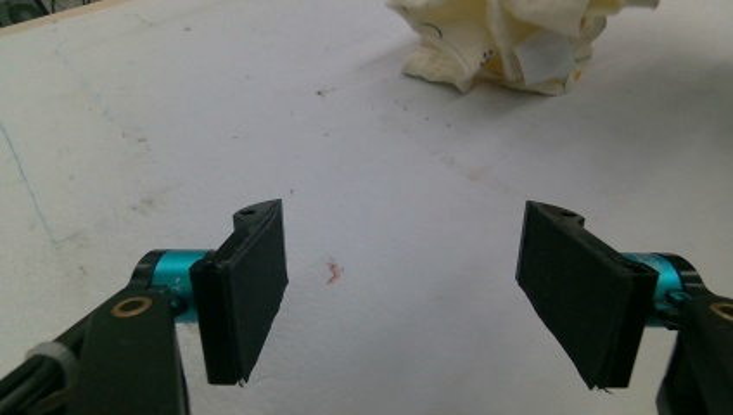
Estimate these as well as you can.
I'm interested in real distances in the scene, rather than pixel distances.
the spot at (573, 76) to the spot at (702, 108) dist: 8.2 centimetres.
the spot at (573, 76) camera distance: 25.5 centimetres.
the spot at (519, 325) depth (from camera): 15.3 centimetres.
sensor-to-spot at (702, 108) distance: 24.2 centimetres.
